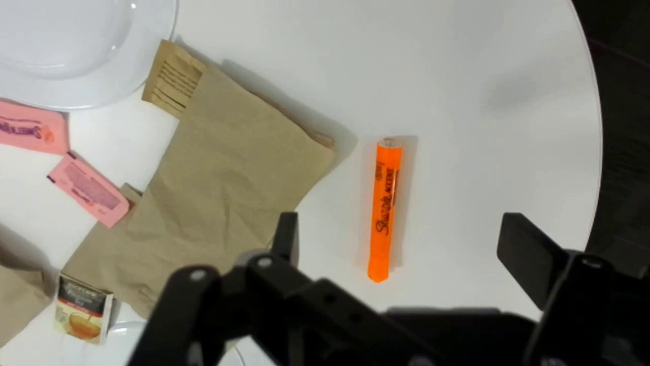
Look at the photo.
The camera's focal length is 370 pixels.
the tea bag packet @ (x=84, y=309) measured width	51 mm
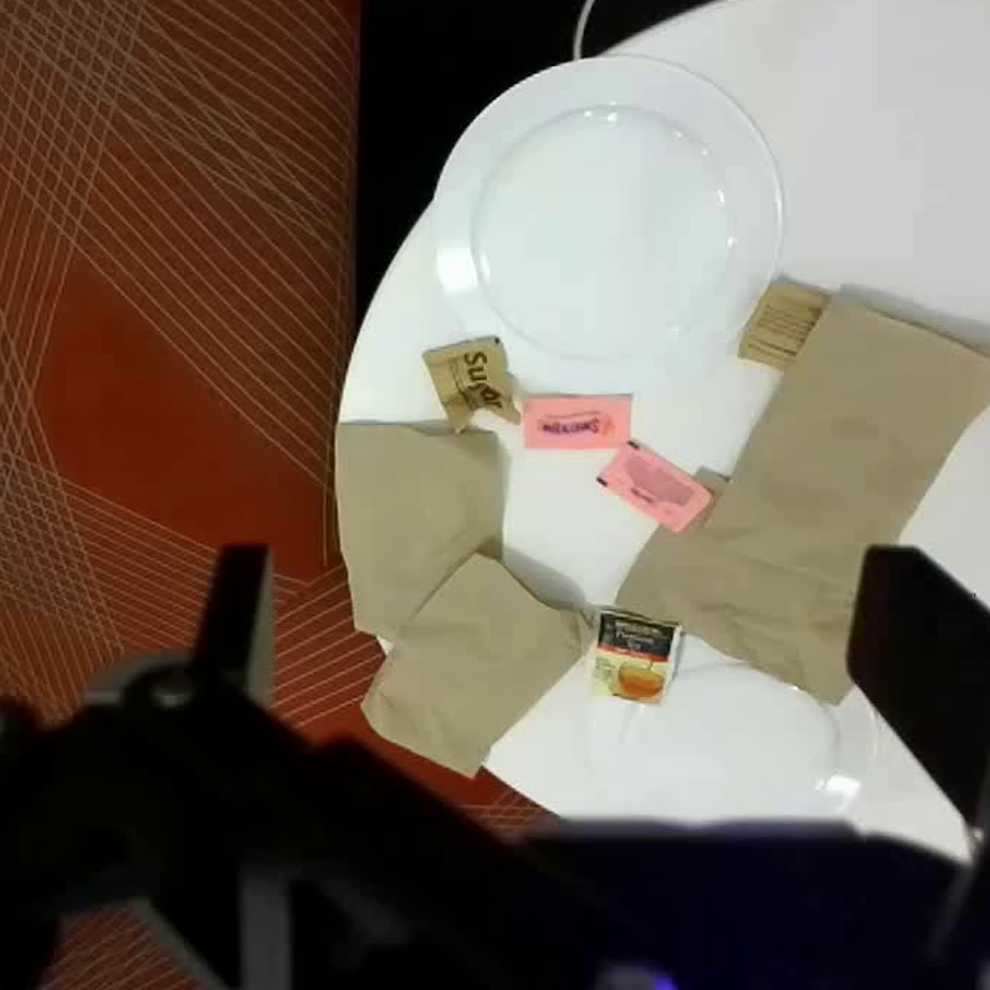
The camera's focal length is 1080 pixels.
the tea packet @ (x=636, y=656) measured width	51 mm
